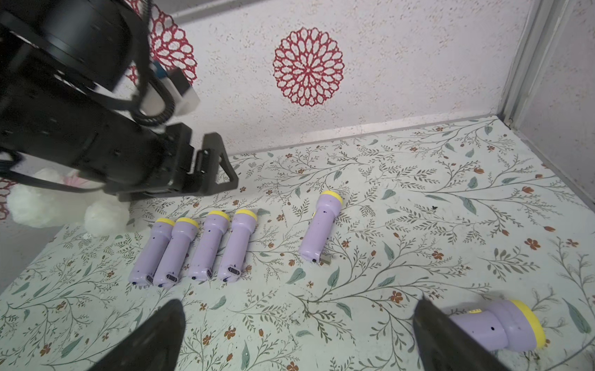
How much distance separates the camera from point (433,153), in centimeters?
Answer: 50.4 cm
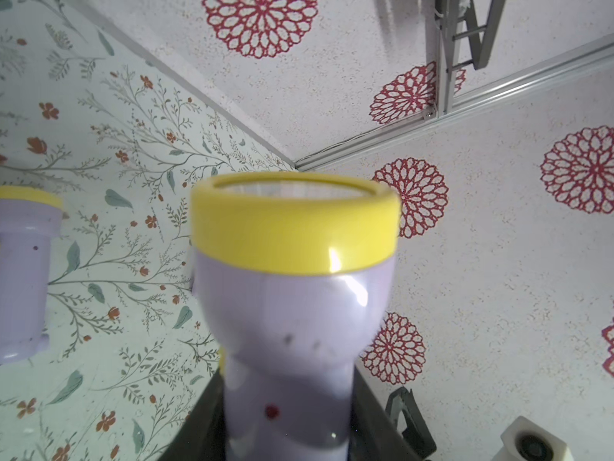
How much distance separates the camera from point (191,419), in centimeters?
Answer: 6.6 cm
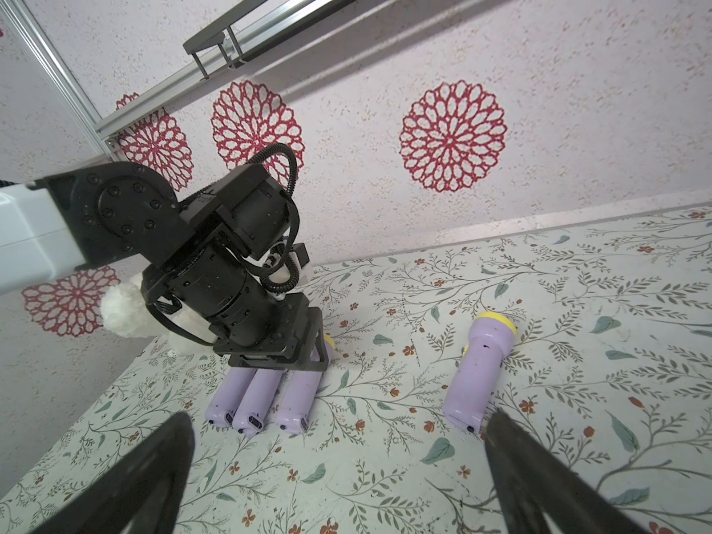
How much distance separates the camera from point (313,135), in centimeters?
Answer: 56.6 cm
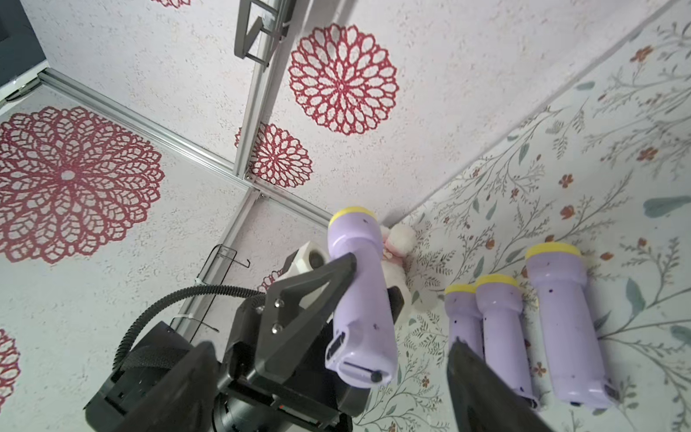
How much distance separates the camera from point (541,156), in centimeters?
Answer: 40.4 cm
